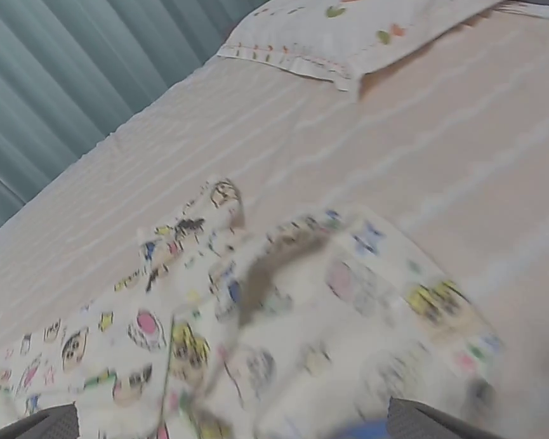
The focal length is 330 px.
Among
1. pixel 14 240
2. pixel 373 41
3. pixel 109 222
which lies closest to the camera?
pixel 373 41

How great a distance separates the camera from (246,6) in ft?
4.67

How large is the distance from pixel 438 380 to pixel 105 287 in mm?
387

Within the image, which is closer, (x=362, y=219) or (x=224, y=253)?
(x=362, y=219)

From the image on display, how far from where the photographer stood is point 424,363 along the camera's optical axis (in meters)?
0.17

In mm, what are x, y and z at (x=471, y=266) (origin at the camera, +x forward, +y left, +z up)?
(205, -132, -29)

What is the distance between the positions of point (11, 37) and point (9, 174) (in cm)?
66.5

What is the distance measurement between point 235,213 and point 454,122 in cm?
24.3

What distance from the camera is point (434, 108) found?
343 millimetres

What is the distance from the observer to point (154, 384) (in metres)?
0.23

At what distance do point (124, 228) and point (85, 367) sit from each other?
0.25 meters

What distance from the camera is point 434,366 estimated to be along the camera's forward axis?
0.17 meters

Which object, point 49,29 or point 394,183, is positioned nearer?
point 394,183

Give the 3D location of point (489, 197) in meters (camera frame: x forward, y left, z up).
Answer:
(0.235, -0.167, 0.019)

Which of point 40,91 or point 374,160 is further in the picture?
point 40,91

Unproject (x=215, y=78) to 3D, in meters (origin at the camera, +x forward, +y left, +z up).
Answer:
(0.875, 0.156, 0.394)

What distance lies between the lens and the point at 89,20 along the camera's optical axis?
116.4 centimetres

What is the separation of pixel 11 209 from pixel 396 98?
181.8 centimetres

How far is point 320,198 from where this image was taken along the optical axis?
31.7 centimetres

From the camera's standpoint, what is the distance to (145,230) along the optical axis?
420 millimetres

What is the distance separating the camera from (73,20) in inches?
44.76

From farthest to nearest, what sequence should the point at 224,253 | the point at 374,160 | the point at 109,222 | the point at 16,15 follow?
the point at 16,15 > the point at 109,222 > the point at 374,160 > the point at 224,253

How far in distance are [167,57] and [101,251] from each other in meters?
1.23
